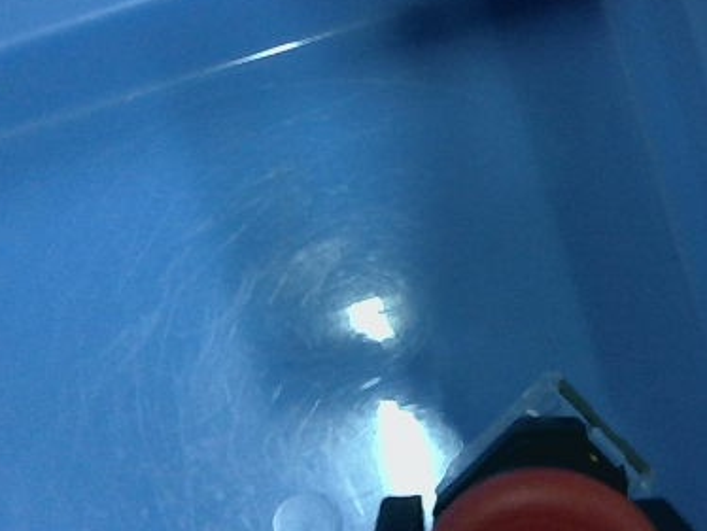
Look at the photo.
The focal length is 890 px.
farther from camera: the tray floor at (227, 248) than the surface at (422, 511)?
yes

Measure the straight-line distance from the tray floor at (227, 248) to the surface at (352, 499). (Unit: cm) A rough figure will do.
7 centimetres

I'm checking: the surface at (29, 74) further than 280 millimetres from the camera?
no

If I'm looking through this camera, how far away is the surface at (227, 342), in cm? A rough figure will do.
22 centimetres

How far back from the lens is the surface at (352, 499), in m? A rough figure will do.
0.22 metres

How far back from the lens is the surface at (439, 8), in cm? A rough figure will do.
20 centimetres

